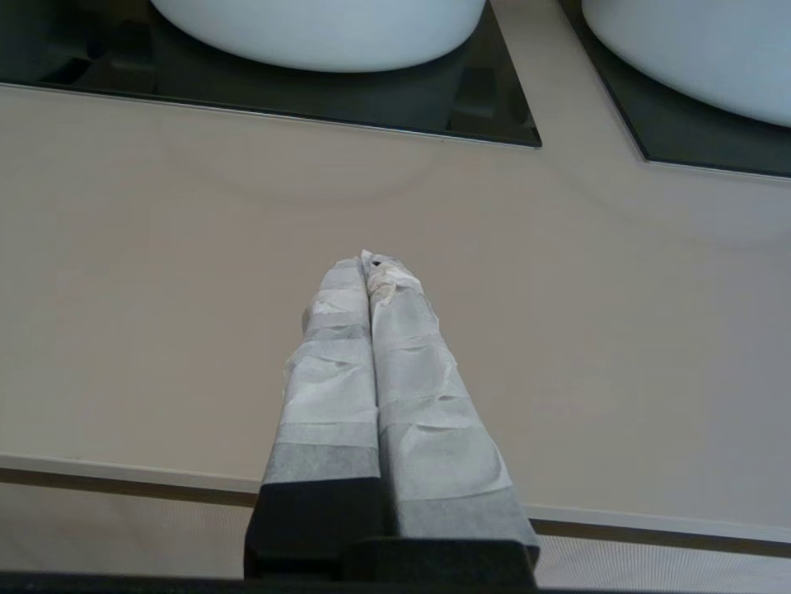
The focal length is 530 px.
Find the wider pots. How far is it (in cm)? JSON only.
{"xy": [320, 29], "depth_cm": 41.1}
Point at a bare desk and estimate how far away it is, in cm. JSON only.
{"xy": [41, 288], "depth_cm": 29.5}
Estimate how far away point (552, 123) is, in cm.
43.5
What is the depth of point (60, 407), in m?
0.253
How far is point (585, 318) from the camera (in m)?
0.309
